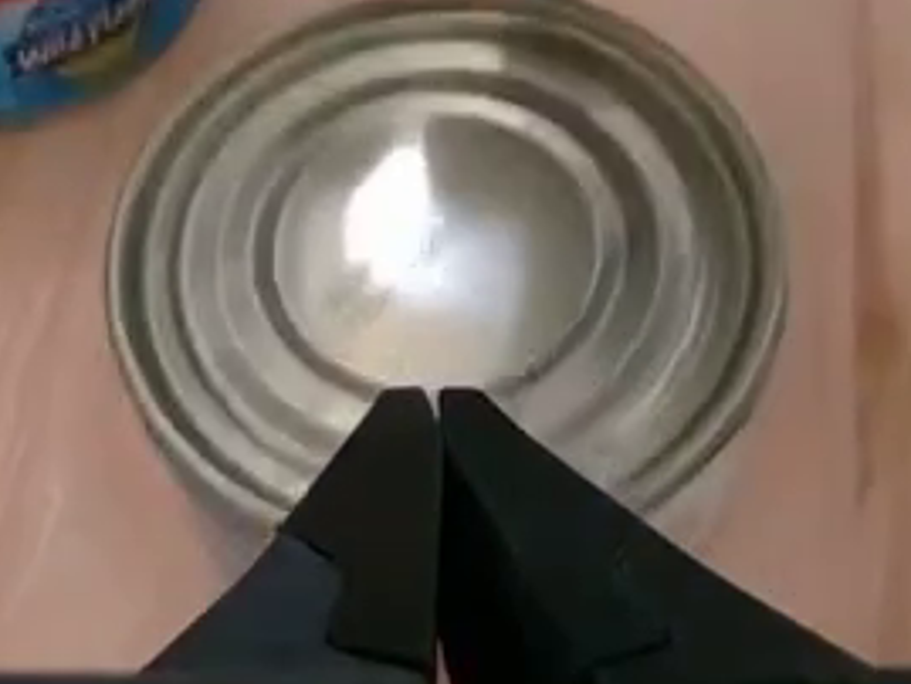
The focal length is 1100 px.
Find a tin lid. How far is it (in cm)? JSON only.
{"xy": [448, 201], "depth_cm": 12.6}
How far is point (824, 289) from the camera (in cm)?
16.4
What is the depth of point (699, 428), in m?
0.11
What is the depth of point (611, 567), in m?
0.07
